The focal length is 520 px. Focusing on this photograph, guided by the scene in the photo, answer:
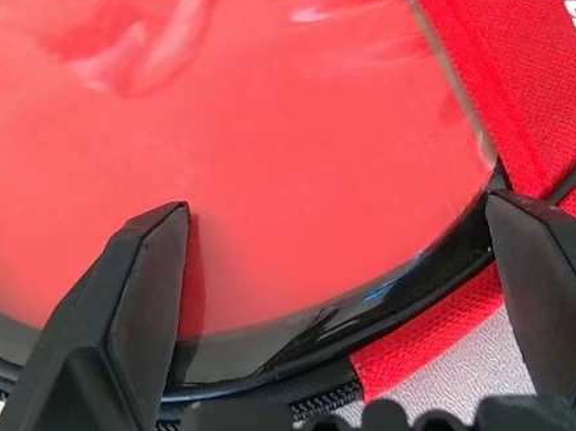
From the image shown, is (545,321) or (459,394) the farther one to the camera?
(459,394)

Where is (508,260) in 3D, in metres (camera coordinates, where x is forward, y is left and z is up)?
(0.110, -0.048, -0.010)

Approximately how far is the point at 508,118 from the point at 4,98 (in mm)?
152

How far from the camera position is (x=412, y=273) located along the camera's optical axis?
12.4cm

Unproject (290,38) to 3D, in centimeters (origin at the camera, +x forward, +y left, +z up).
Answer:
(15.9, -0.1, 5.5)

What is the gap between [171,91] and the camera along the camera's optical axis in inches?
6.14

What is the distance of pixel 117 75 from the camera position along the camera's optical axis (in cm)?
16.2

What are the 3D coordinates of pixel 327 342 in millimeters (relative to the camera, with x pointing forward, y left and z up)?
(120, -9, -29)

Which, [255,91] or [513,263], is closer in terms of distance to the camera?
[513,263]

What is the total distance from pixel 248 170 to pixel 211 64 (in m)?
0.041

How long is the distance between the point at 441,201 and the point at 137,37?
11.1cm

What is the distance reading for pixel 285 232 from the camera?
13.3 centimetres

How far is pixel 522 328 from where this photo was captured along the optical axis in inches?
4.04

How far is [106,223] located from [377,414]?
3.87 inches

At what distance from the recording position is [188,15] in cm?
17.0

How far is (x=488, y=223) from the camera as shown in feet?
0.394

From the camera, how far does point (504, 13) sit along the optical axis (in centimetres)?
15.1

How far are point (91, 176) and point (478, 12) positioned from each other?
4.89 inches

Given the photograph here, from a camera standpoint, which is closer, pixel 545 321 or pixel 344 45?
pixel 545 321

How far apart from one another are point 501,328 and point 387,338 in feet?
0.119

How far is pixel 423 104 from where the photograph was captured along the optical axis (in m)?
0.140
